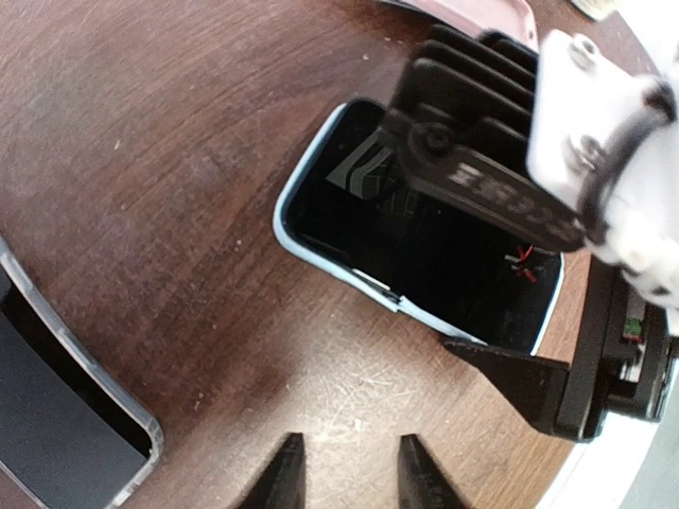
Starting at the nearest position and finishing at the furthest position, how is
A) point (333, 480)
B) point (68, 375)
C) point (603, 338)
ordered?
point (603, 338) < point (68, 375) < point (333, 480)

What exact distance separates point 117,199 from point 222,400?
93mm

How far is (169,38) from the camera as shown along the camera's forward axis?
5.33 inches

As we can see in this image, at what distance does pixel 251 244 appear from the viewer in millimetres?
142

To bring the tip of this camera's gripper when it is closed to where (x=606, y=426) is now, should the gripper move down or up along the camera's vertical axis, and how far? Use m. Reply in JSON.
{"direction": "down", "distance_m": 0.071}

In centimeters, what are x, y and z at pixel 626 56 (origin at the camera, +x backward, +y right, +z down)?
(-28.8, 33.3, -25.0)

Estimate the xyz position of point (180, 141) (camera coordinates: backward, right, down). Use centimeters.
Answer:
(-13.5, -7.2, -5.3)

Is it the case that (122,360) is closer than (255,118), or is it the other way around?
(122,360)

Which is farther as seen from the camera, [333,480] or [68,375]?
[333,480]

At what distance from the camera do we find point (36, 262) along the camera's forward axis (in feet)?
0.362

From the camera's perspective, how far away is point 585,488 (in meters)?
0.196

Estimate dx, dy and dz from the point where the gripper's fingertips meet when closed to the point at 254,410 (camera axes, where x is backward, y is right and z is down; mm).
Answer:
(-42, -40, 7)

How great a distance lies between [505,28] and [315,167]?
0.562 feet

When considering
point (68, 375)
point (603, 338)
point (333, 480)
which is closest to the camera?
point (603, 338)

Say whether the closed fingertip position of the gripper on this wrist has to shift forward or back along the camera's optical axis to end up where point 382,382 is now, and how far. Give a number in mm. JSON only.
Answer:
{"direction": "forward", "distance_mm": 61}

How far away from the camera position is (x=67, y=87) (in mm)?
118

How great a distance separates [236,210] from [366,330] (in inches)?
2.96

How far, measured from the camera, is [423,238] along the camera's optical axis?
0.158 m

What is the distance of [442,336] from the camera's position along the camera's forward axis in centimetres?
16.5

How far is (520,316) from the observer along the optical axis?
171mm

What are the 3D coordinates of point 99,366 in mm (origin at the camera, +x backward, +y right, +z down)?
(-113, -98, 40)

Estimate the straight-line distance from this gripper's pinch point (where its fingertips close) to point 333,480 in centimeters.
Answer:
6.7

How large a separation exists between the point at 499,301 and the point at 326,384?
93 millimetres

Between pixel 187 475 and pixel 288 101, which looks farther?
pixel 288 101

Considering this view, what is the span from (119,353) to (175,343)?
0.082 ft

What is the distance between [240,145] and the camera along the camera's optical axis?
0.143 meters

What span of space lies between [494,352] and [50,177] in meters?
0.197
